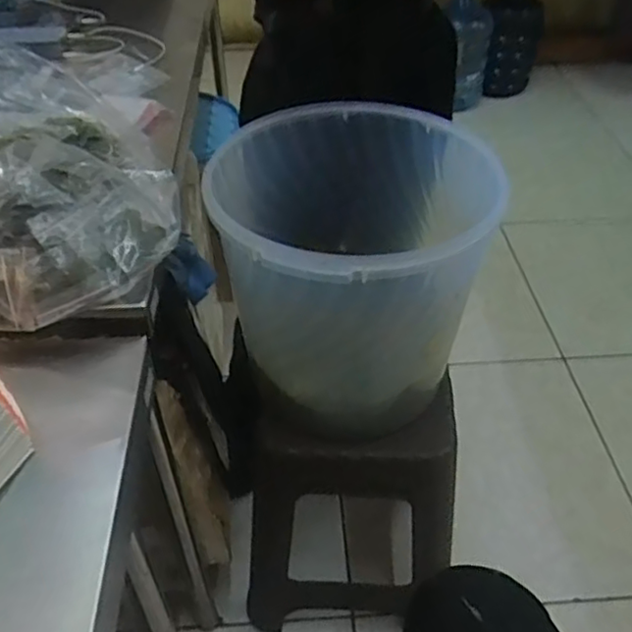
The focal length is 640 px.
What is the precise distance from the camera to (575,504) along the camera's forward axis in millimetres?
1316

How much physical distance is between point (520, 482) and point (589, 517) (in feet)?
0.482

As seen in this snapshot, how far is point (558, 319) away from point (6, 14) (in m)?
1.452

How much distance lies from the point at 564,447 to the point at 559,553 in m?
0.288

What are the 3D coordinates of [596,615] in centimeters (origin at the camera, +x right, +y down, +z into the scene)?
(50.5, 54.0, 114.8)

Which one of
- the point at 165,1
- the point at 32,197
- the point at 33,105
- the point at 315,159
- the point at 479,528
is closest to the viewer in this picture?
the point at 32,197

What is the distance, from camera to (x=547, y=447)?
148.9 centimetres

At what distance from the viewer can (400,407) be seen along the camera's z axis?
835mm

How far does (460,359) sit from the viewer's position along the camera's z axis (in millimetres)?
1759

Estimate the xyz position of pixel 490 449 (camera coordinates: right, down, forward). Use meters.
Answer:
(0.381, 0.293, 1.395)

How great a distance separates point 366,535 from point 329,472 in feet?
1.657

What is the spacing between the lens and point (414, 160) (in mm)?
889

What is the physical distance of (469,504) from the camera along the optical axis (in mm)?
1362

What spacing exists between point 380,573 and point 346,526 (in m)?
0.111

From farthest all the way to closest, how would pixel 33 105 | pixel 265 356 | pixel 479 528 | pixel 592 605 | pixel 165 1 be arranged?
pixel 165 1
pixel 479 528
pixel 592 605
pixel 265 356
pixel 33 105

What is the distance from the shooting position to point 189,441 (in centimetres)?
90.0

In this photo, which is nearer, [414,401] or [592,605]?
[414,401]

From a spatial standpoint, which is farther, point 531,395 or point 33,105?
point 531,395

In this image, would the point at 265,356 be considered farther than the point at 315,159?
No

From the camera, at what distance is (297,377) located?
81.1cm

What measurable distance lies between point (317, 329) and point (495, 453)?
827 millimetres

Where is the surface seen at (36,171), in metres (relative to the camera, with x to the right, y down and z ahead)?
(-0.242, -0.125, 0.552)

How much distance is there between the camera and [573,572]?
4.019ft
